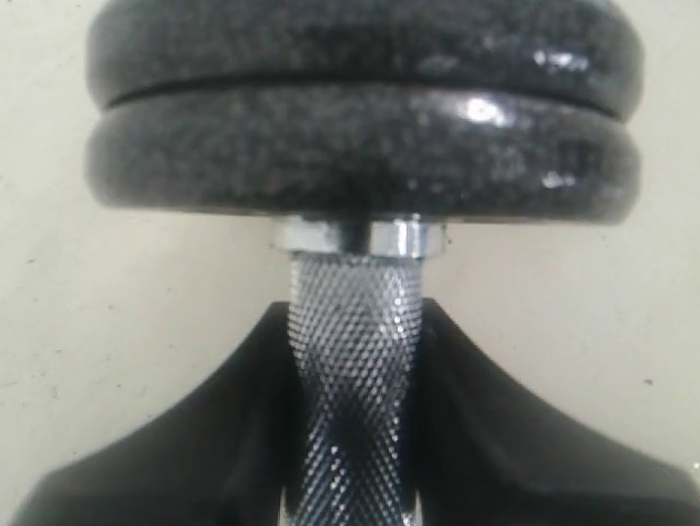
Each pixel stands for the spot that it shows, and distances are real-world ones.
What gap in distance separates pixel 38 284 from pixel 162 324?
0.138ft

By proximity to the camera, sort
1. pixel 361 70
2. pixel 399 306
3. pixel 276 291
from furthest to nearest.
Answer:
pixel 276 291
pixel 399 306
pixel 361 70

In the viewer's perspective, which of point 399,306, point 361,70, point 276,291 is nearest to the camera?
point 361,70

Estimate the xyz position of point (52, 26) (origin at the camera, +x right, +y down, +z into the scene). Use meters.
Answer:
(-0.096, -0.077, 0.175)

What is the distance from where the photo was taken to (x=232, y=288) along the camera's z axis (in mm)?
167

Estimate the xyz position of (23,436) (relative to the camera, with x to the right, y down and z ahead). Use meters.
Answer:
(-0.100, 0.053, 0.171)

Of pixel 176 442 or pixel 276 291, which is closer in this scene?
pixel 176 442

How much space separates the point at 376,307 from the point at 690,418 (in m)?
0.115

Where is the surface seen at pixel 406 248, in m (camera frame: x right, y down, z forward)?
(0.009, -0.002, 0.090)

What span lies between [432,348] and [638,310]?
89mm

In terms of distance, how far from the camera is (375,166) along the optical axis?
2.55 inches

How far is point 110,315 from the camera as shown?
0.171 metres

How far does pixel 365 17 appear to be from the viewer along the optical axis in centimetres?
6.3

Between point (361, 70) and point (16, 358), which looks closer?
point (361, 70)

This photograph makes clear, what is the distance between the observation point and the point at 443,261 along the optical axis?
162 mm

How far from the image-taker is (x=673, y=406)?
0.155 m

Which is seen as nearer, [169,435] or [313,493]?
[169,435]

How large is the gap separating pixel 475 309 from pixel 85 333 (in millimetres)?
119

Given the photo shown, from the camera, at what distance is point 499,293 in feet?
0.526

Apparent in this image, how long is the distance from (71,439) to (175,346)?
0.138 ft

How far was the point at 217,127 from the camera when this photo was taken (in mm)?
68

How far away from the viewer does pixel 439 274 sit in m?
0.162
